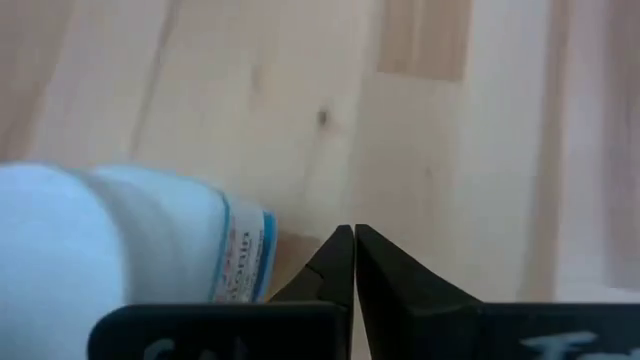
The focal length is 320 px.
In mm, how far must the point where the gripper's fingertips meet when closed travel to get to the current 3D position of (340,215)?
21

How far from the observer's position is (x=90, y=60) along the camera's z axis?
141mm

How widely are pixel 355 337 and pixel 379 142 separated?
0.252 feet

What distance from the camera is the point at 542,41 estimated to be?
0.14 m

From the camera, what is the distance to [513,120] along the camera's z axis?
0.441 feet

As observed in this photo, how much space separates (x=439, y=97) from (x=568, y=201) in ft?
0.22

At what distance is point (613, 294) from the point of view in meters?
0.12

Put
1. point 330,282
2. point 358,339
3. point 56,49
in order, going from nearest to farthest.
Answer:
point 330,282 < point 358,339 < point 56,49

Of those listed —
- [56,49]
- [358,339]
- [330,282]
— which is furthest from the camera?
[56,49]

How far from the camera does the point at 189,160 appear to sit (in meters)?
0.13

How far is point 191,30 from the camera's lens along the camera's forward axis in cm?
14.3

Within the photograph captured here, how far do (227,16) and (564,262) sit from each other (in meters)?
0.17

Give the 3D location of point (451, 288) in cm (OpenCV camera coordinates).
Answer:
(2.5, 2.1, 6.4)

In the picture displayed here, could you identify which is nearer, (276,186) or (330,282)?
(330,282)

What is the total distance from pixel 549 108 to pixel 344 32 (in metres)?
0.09

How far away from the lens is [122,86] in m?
0.14

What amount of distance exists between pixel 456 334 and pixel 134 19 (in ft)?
0.56

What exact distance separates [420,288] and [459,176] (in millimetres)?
80

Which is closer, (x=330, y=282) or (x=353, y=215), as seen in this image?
(x=330, y=282)

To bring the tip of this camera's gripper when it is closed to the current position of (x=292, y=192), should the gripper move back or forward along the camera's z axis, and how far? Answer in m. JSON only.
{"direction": "forward", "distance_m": 0.022}

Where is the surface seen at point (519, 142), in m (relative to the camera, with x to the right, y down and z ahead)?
(0.081, -0.017, 0.133)

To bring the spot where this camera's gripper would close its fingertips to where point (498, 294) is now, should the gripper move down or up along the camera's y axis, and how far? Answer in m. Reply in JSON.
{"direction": "down", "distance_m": 0.024}

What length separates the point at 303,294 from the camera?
0.201 feet

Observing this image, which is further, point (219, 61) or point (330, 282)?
point (219, 61)

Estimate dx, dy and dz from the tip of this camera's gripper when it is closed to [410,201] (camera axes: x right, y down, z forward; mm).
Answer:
(25, -12, 20)

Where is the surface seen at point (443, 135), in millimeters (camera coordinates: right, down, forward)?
(50, -20, 134)

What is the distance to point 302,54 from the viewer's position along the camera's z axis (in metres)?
0.14
